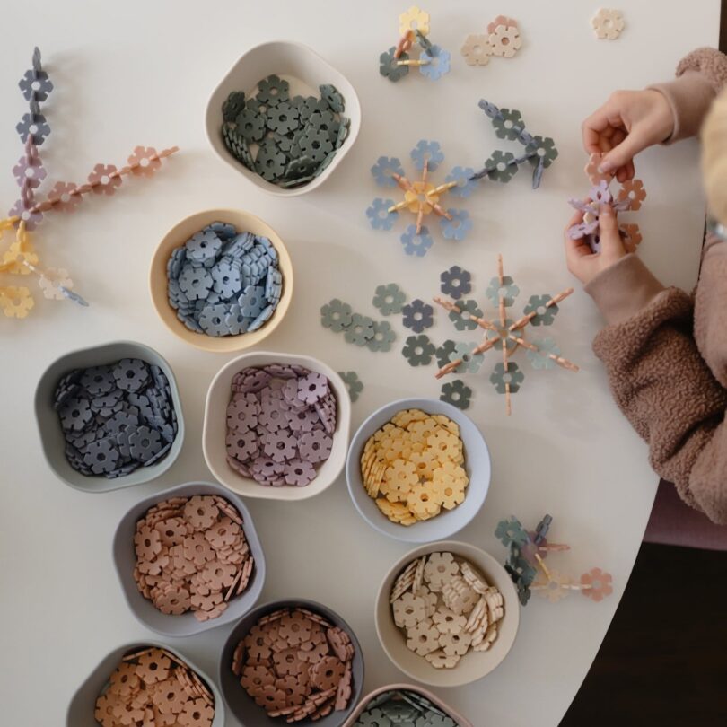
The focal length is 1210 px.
distance the bowl of blue pieces at (109, 416) and the grey blue bowl at (55, 427)
Tell me briefly. It's about 1.8 inches.
So how far away from us is the star-shaped arrangement at (497, 330) in this picture? Tell me briefly. About 41.5 inches from the camera.
Give me the depth of the bowl of blue pieces at (109, 416). Tell me briefly. Roughly 41.1 inches from the viewpoint.
How far apart, point to point, are the dark grey bowl at (185, 618) and the white square bowl at (294, 69)? Tell me briefly. It's about 19.0 inches.
Where along the depth axis is the dark grey bowl at (185, 618), counting from the camera? Tell me briefly. It's about 40.6 inches away.
